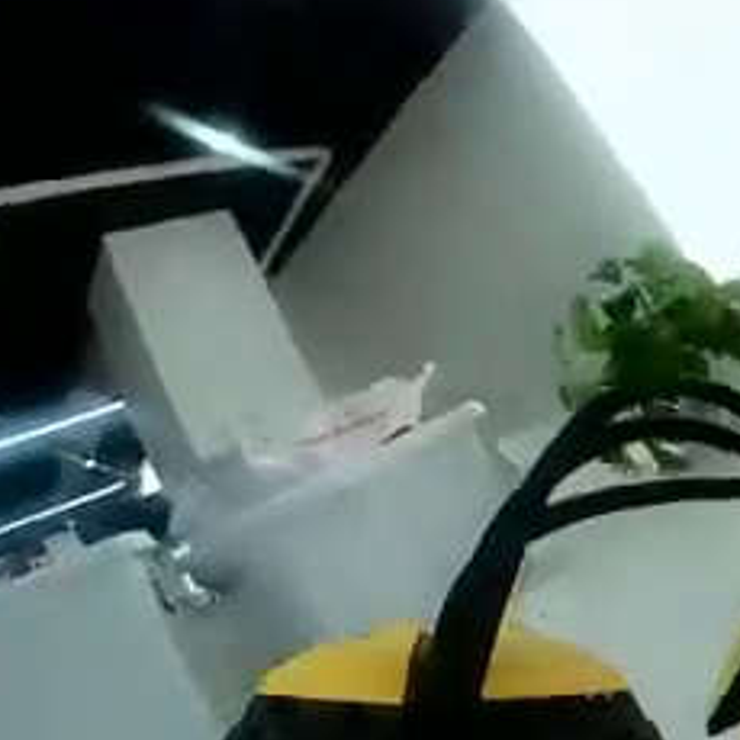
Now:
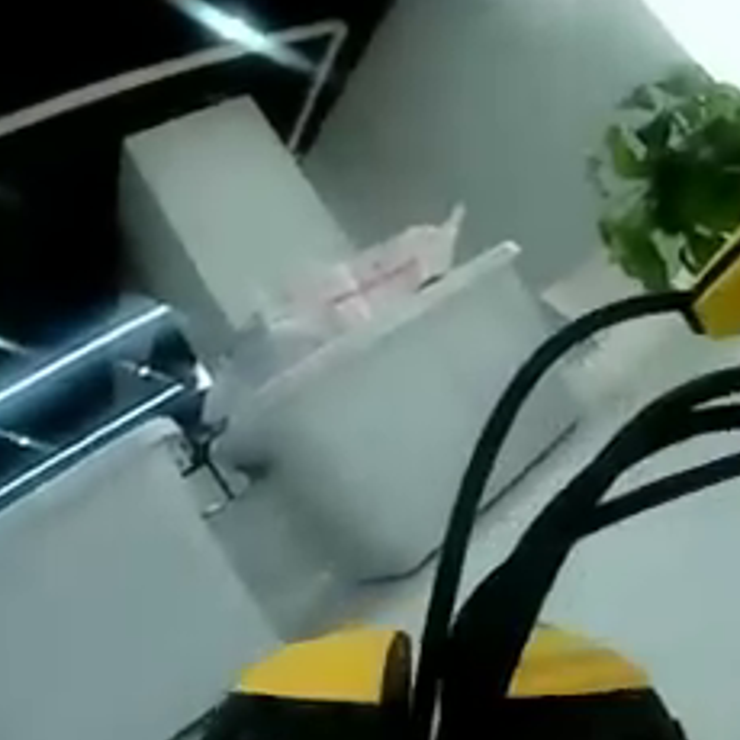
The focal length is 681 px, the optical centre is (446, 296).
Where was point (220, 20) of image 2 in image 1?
[208, 135]
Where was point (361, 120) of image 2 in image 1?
[335, 251]
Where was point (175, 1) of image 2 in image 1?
[160, 118]
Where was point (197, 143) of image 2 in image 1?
[174, 252]
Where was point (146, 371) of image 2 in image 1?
[92, 464]
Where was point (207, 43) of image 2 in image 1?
[195, 153]
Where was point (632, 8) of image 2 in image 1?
[609, 168]
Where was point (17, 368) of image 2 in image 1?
out of view
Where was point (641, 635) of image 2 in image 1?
out of view
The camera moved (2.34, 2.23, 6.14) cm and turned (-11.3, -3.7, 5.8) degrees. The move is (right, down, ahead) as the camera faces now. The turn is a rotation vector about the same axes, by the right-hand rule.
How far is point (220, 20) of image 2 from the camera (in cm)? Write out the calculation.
In image 1: (208, 135)
Lens distortion: too large to triangulate
Estimated depth ≈ 284.9 cm
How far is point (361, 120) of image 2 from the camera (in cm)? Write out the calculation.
In image 1: (335, 251)
Lens distortion: small
Without the rotation = (335, 251) rotated by (11.3, 3.7, -5.8) degrees = (366, 123)
Shift in x = 366 − 361 = 5 px, too small to triangulate
Estimated depth ≈ 386.7 cm
